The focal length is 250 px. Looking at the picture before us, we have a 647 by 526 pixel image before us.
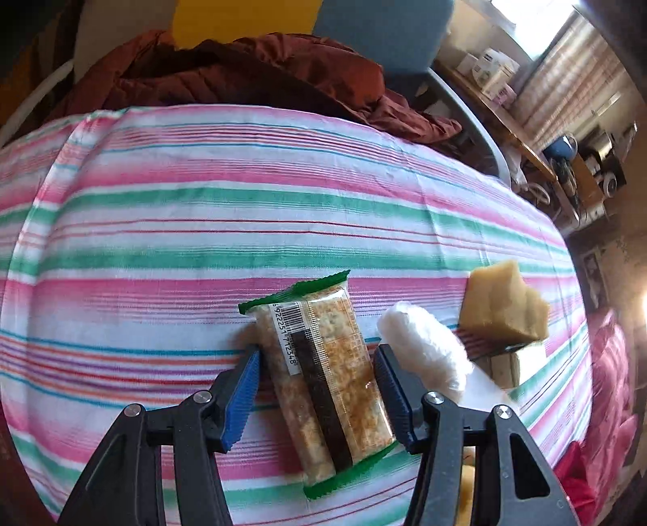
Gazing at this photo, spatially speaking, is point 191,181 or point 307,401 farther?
point 191,181

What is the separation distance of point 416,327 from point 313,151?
0.511ft

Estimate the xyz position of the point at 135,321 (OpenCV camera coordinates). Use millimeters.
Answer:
(-97, 20, 106)

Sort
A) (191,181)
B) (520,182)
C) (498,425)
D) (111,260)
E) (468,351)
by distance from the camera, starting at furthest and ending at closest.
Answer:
(520,182)
(468,351)
(191,181)
(111,260)
(498,425)

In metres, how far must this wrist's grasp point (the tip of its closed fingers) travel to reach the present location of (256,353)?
0.034

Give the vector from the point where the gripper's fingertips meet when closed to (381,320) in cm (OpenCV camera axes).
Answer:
(3.5, -1.4, 0.2)

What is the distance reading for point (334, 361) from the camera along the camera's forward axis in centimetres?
11.1

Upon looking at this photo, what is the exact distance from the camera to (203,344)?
11.5cm

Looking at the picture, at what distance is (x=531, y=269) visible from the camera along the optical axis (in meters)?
0.249

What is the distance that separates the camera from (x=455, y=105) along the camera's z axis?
1.472 ft

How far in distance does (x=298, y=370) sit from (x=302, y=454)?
4.5 centimetres

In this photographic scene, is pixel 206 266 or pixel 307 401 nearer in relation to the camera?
pixel 307 401

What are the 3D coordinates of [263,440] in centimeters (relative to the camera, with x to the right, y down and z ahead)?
(-2.7, 8.0, 10.7)

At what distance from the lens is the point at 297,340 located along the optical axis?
11.0 cm

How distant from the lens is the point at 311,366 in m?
0.108

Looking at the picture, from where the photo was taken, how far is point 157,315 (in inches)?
4.38

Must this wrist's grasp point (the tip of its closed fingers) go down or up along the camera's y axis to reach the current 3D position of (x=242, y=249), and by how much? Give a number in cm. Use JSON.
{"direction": "up", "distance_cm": 5.4}

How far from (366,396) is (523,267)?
0.284 metres

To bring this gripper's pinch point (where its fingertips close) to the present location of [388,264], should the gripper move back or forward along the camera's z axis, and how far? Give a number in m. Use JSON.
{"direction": "forward", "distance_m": 0.038}

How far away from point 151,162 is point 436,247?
0.236 m

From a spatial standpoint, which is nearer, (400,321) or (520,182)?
(400,321)

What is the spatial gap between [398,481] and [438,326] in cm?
10.5

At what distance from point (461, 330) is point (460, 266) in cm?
5.9

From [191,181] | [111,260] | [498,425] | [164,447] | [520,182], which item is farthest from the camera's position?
[520,182]

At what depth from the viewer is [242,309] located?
125 millimetres

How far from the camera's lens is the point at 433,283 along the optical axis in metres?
0.176

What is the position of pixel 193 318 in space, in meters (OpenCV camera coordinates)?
(-0.064, 0.018, 0.118)
